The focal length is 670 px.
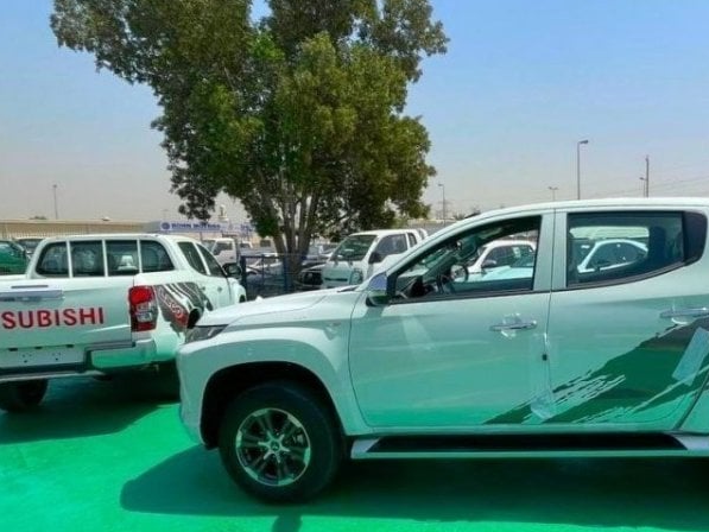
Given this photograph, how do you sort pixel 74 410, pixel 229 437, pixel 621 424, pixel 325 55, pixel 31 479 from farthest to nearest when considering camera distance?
pixel 325 55 > pixel 74 410 > pixel 31 479 > pixel 229 437 > pixel 621 424

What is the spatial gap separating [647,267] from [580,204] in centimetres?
56

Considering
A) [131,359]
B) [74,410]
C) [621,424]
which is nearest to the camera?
[621,424]

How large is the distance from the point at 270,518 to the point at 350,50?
15581 millimetres

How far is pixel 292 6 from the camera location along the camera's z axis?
18.9m

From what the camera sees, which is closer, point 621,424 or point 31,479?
point 621,424

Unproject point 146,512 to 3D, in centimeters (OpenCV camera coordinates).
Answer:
(-129, 158, 458)

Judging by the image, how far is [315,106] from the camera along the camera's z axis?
1690 centimetres

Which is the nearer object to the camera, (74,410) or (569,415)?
(569,415)

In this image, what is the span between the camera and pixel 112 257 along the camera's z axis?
8.20 metres

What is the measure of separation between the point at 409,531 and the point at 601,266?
199 cm

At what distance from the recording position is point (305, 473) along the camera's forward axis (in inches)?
170

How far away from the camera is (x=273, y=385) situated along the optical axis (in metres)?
4.41

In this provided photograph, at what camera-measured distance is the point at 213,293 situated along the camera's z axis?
8.27 m

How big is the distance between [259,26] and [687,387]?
1742 cm

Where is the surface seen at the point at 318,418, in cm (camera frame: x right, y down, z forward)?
(-21, 95, 426)

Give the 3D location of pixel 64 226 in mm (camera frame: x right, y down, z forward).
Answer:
(-25350, -3347, 68154)

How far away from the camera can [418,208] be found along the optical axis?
21.8 metres

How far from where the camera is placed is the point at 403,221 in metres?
23.2

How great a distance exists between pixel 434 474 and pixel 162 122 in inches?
656

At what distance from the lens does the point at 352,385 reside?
4209 millimetres

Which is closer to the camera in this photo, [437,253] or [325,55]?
[437,253]

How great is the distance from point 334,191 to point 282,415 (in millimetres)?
16169
